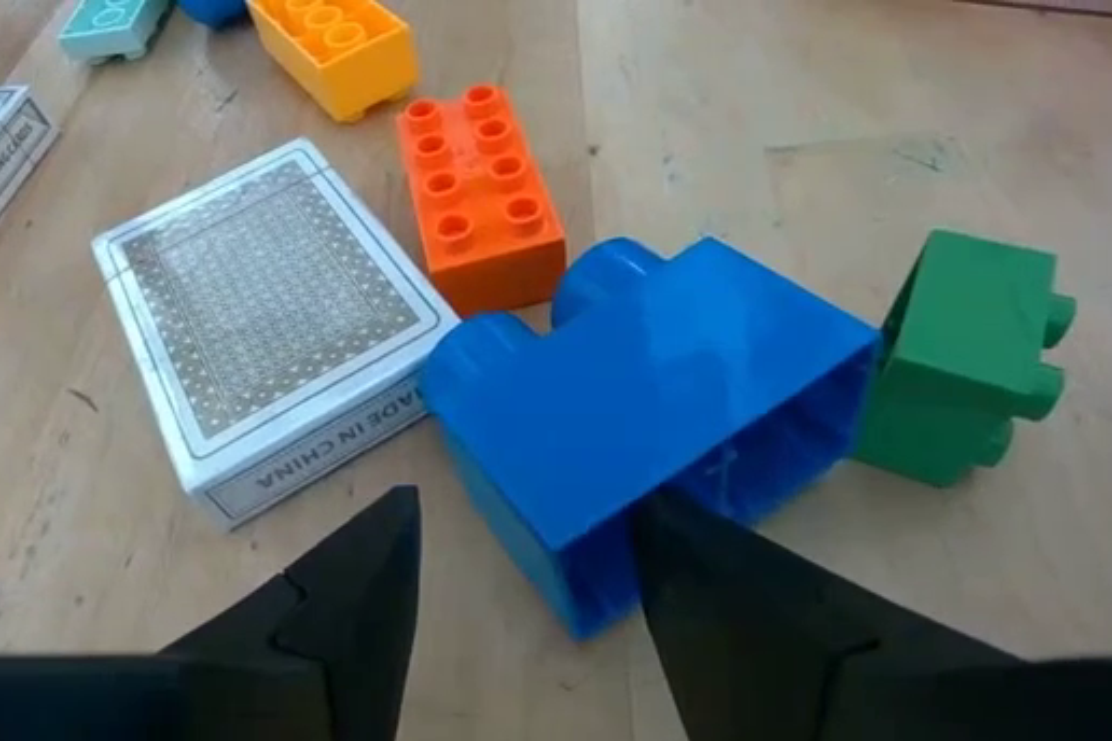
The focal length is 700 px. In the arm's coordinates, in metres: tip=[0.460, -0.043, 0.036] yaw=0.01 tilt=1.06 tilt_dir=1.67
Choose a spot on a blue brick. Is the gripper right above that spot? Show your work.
Blue brick: pixel (669, 431)
Spot straight below the gripper: (523, 508)
Offset right in the picture ≈ 0.023 m
Offset up in the picture ≈ 0.010 m
Picture right, in the arm's axes = (cos(yaw), sin(yaw)) = (cos(0.01), sin(0.01)) = (1.000, 0.010)
Picture up, in the arm's axes = (-sin(yaw), cos(yaw)) = (-0.010, 1.000)
Move = offset right * picture right + offset up * picture up = 0.023 * (1.000, 0.010) + 0.010 * (-0.010, 1.000) = (0.023, 0.010) m
New position = tip + move = (0.460, -0.043) + (0.023, 0.010) = (0.483, -0.033) m
Length of the move = sqrt(0.023^2 + 0.010^2) = 0.025 m
Lined up (within 0.02 m)? 0.025 >= 0.02, so no
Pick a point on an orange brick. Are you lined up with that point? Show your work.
Orange brick: pixel (481, 166)
Spot straight below the gripper: (523, 508)
Offset right in the picture ≈ -0.005 m
Offset up in the picture ≈ 0.099 m
Picture right, in the arm's axes = (cos(yaw), sin(yaw)) = (cos(0.01), sin(0.01)) = (1.000, 0.010)
Picture up, in the arm's axes = (-sin(yaw), cos(yaw)) = (-0.010, 1.000)
Move = offset right * picture right + offset up * picture up = -0.005 * (1.000, 0.010) + 0.099 * (-0.010, 1.000) = (-0.006, 0.099) m
New position = tip + move = (0.460, -0.043) + (-0.006, 0.099) = (0.454, 0.056) m
Length of the move = sqrt((-0.006)^2 + 0.099^2) = 0.099 m
Lined up (within 0.02 m)? 0.099 >= 0.02, so no
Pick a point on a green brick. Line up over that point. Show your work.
Green brick: pixel (970, 354)
Spot straight below the gripper: (523, 508)
Offset right in the picture ≈ 0.072 m
Offset up in the picture ≈ 0.019 m
Picture right, in the arm's axes = (cos(yaw), sin(yaw)) = (cos(0.01), sin(0.01)) = (1.000, 0.010)
Picture up, in the arm's axes = (-sin(yaw), cos(yaw)) = (-0.010, 1.000)
Move = offset right * picture right + offset up * picture up = 0.072 * (1.000, 0.010) + 0.019 * (-0.010, 1.000) = (0.072, 0.020) m
New position = tip + move = (0.460, -0.043) + (0.072, 0.020) = (0.532, -0.023) m
Length of the move = sqrt(0.072^2 + 0.020^2) = 0.075 m
Lined up already (within 0.02 m)? 0.075 >= 0.02, so no
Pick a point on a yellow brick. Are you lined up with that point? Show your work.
Yellow brick: pixel (328, 50)
Spot straight below the gripper: (523, 508)
Offset right in the picture ≈ -0.054 m
Offset up in the picture ≈ 0.176 m
Picture right, in the arm's axes = (cos(yaw), sin(yaw)) = (cos(0.01), sin(0.01)) = (1.000, 0.010)
Picture up, in the arm's axes = (-sin(yaw), cos(yaw)) = (-0.010, 1.000)
Move = offset right * picture right + offset up * picture up = -0.054 * (1.000, 0.010) + 0.176 * (-0.010, 1.000) = (-0.056, 0.175) m
New position = tip + move = (0.460, -0.043) + (-0.056, 0.175) = (0.404, 0.132) m
Length of the move = sqrt((-0.056)^2 + 0.175^2) = 0.184 m
Lined up (within 0.02 m)? 0.184 >= 0.02, so no
